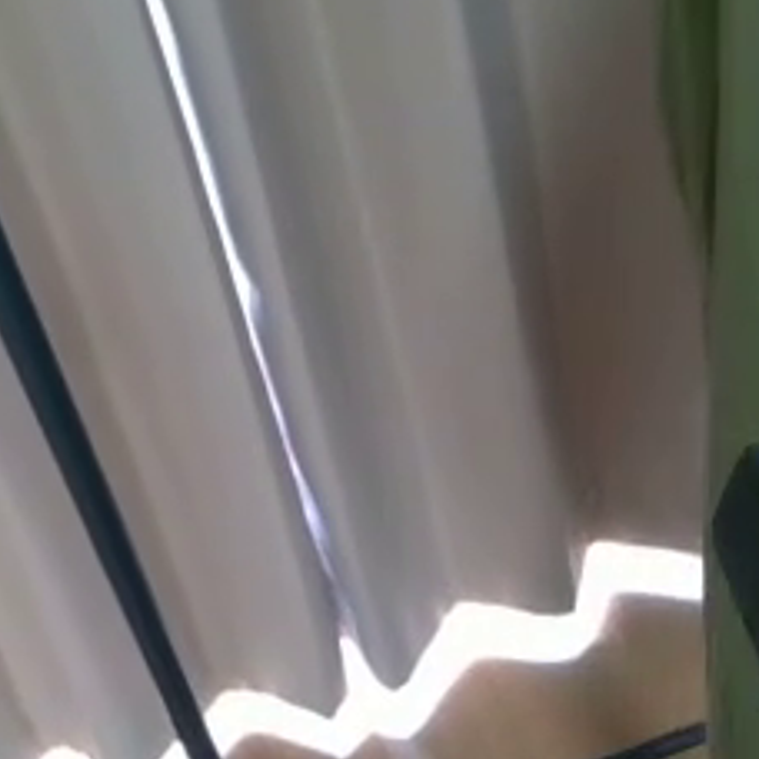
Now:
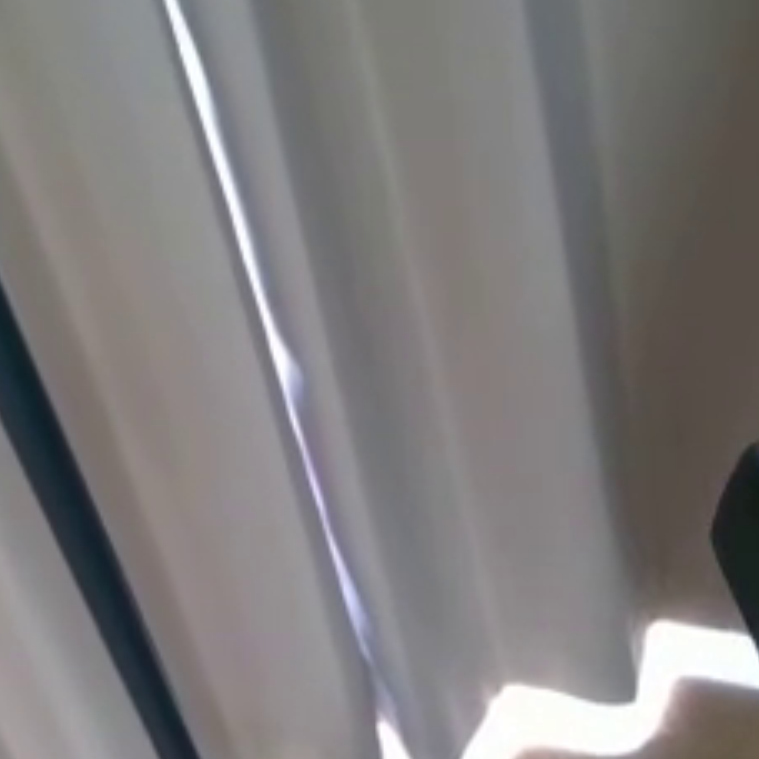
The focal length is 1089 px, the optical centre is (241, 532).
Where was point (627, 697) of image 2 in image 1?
[567, 610]
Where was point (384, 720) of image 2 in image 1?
[346, 635]
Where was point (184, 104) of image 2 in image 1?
[152, 56]
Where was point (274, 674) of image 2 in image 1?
[242, 583]
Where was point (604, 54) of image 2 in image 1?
[525, 16]
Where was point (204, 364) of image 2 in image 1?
[174, 291]
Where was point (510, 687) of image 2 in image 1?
[462, 604]
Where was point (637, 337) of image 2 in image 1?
[565, 274]
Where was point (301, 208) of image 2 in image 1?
[256, 149]
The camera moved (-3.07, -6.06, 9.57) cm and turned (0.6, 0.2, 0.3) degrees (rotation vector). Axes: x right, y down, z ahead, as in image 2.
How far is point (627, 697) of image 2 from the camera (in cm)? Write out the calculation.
Match in image 1: (567, 610)
Lens distortion: small
Corrected for the turn = (567, 610) rotated by (-0.6, -0.2, -0.3) degrees = (564, 620)
Disparity in y = 620 - 697 = -77 px
Pixels from centre = 620 - 532 = 88 px
Depth = (focal length * move down - pixels from centre * move ahead) / disparity = (1089 * (-6.06) - 88 * 9.57) / (-77) = (-6599.34 - 842.16) / (-77) = -7441.5 / (-77) = 96.6 cm
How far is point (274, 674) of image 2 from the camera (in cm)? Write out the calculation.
Match in image 1: (242, 583)
Lens distortion: small
Corrected for the turn = (242, 583) rotated by (-0.6, -0.2, -0.3) degrees = (238, 594)
Disparity in y = 594 - 674 = -80 px
Pixels from centre = 594 - 532 = 62 px
Depth = (focal length * move down - pixels from centre * move ahead) / disparity = (1089 * (-6.06) - 62 * 9.57) / (-80) = (-6599.34 - 593.34) / (-80) = -7192.68 / (-80) = 89.9 cm
